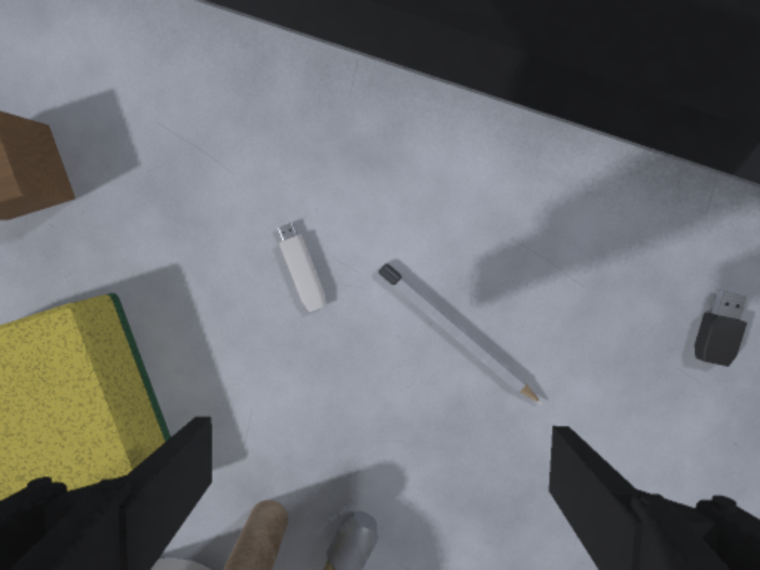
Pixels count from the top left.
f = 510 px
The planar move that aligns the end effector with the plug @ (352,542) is 1 cm left and 8 cm down.
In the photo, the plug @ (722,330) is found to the right of the gripper.
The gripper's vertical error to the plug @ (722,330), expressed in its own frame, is 2 cm up.
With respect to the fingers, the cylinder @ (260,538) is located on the left.
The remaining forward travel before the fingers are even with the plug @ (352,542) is 8 cm.
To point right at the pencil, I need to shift 4 cm right and 2 cm up.
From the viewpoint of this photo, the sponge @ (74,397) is 22 cm away.
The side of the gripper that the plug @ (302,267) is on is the left.
